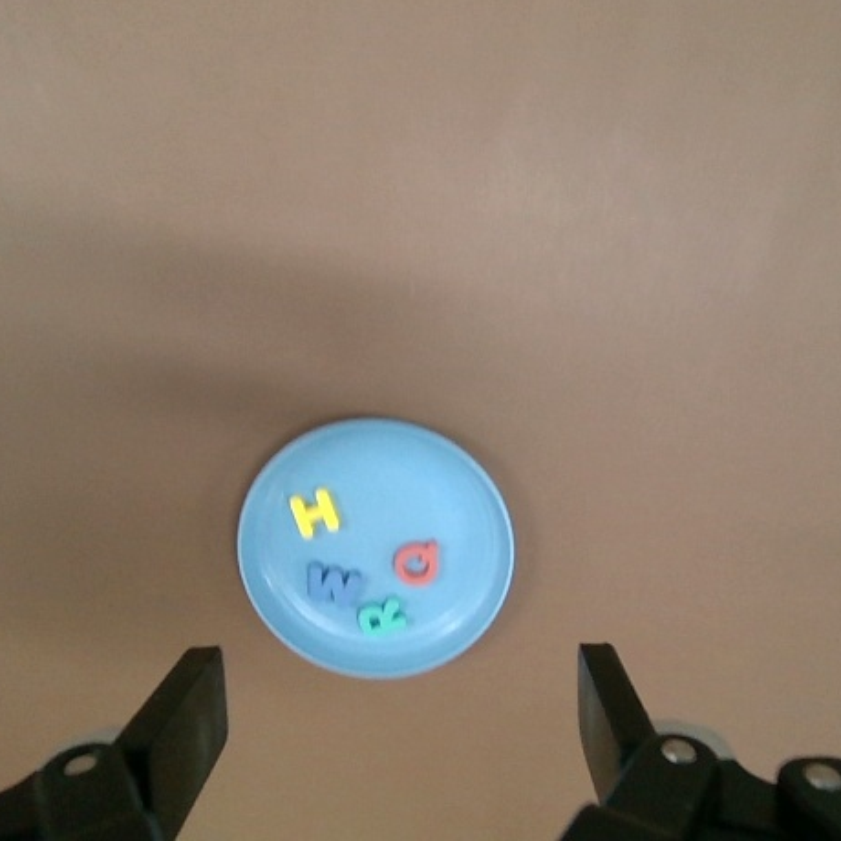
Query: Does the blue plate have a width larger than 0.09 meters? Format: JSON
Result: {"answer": true}
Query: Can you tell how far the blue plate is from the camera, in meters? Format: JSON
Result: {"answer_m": 0.520}
